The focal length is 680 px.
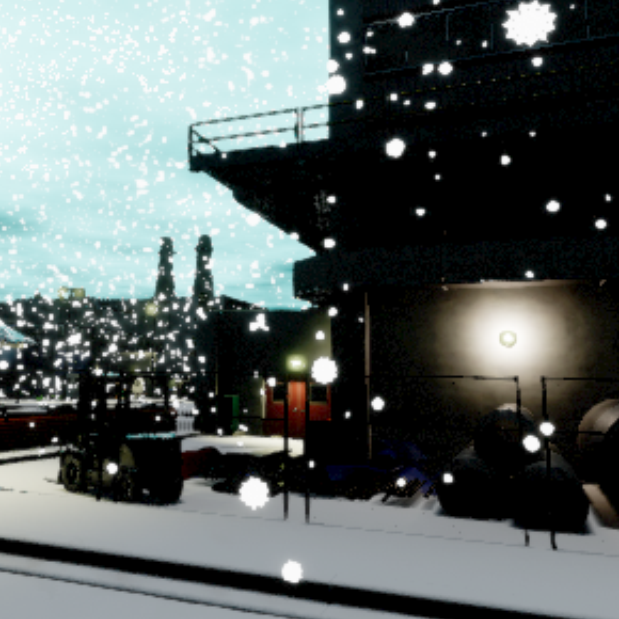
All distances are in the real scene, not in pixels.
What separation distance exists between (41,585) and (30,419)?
484 inches

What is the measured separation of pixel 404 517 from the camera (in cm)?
1183

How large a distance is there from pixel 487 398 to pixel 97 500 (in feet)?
34.3

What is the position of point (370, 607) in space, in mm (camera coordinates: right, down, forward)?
(535, 2870, 7097)

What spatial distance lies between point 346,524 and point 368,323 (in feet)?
28.0

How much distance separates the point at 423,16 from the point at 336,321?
9.10 m

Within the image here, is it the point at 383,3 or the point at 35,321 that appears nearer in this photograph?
the point at 383,3

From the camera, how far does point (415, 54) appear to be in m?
19.5

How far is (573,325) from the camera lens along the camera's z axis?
1765 centimetres

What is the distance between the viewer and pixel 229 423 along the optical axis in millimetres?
27169

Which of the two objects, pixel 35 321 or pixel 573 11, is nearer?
pixel 573 11

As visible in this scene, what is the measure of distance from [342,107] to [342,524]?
41.2 ft

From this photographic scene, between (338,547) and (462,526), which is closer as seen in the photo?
(338,547)

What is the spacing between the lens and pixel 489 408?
1798cm

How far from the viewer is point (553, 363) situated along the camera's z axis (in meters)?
17.7

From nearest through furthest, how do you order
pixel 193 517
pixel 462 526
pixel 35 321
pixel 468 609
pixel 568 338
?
pixel 468 609 → pixel 193 517 → pixel 462 526 → pixel 568 338 → pixel 35 321

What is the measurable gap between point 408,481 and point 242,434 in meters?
14.6

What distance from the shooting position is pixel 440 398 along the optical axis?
60.1 ft

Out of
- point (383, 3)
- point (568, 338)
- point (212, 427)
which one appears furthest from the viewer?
point (212, 427)

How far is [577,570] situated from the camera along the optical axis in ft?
27.1

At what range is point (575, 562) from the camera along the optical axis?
868 centimetres

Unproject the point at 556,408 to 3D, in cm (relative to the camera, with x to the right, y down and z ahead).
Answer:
(576, 228, 1758)

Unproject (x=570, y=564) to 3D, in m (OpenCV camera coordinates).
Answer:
(2.91, 2.86, 8.57)
